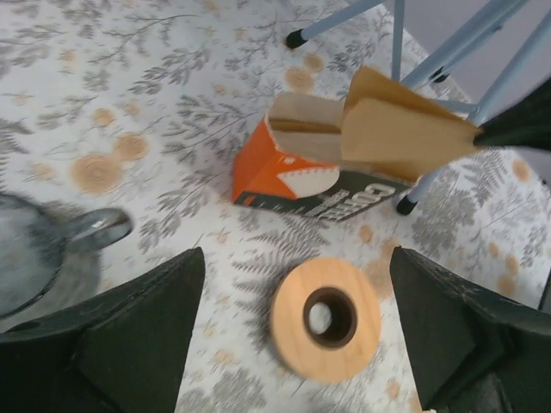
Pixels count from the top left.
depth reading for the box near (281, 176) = 31.7 cm
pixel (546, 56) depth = 55.3 cm
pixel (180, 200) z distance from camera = 37.0 cm
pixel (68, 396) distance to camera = 6.4 cm
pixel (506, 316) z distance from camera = 7.4 cm
